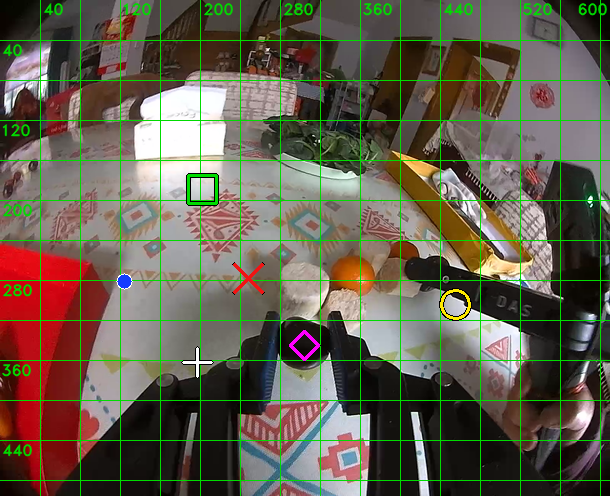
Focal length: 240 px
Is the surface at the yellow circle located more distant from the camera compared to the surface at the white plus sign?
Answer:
yes
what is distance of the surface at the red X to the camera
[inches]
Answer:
Its depth is about 6.8 inches.
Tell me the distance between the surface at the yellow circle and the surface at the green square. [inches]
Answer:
Approximately 12.1 inches.
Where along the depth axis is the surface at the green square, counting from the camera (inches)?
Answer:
Looks like 9.5 inches.
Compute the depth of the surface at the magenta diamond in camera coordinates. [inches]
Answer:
4.1 inches or so.
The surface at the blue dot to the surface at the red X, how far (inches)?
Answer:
approx 3.9 inches
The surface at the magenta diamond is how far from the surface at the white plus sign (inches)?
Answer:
2.7 inches
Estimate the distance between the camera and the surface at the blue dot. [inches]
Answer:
Estimated at 5.4 inches.
